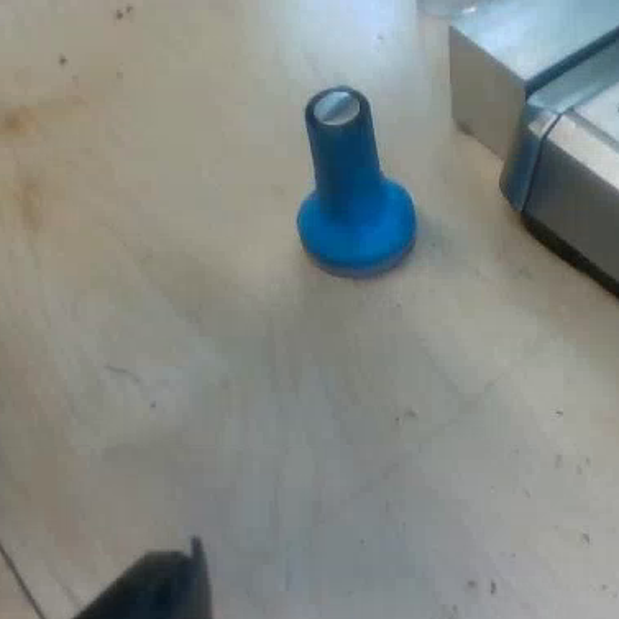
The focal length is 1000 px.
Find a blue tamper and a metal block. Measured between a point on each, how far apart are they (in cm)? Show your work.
Blue tamper: pixel (353, 191), depth ≈ 39.8 cm
Metal block: pixel (537, 64), depth ≈ 42.0 cm
Gap in the image plane ≈ 9.5 cm
Depth gap = 42.0 − 39.8 = 2.2 cm
Total distance = √(gap in the image plane² + depth gap²) = √(9.5² + 2.2²) = 9.8 cm
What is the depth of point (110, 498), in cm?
37.2
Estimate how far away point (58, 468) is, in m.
0.38
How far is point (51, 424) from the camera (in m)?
0.40
